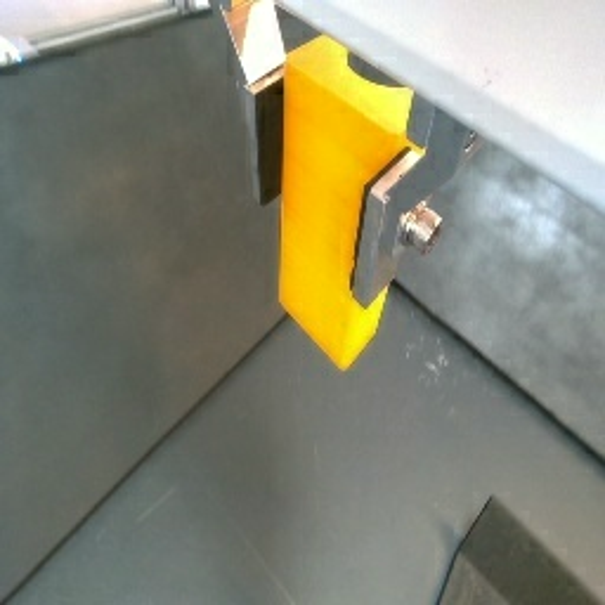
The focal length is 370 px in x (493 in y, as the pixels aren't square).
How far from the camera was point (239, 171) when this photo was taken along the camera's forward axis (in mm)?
327

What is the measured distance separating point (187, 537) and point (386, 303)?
254mm

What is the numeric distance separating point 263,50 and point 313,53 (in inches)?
0.70

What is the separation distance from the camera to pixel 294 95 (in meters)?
0.136

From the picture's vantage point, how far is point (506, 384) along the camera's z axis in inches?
14.39

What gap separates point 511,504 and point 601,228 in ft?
0.688

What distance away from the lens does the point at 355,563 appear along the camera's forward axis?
266 mm

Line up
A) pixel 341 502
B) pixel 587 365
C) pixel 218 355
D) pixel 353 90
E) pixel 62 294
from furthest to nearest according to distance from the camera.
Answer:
1. pixel 587 365
2. pixel 218 355
3. pixel 341 502
4. pixel 62 294
5. pixel 353 90

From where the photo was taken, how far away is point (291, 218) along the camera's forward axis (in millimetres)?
163

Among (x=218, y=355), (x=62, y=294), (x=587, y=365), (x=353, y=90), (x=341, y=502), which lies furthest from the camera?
(x=587, y=365)

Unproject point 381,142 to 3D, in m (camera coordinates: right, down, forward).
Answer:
(0.027, -0.038, 0.116)

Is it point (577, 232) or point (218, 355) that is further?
point (577, 232)

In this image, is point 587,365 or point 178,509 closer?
point 178,509

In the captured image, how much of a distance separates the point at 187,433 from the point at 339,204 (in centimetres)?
21.6

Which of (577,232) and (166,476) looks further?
(577,232)

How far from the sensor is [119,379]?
263 millimetres

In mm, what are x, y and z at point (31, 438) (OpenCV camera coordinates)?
(-165, 63, 230)

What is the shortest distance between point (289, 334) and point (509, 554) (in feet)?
0.713

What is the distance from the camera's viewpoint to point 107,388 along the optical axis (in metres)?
0.258

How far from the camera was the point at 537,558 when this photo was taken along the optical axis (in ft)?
0.829

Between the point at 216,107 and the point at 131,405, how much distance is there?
19.3 cm

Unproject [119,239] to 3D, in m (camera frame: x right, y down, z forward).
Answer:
(-0.126, -0.035, 0.263)

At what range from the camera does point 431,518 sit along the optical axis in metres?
0.289
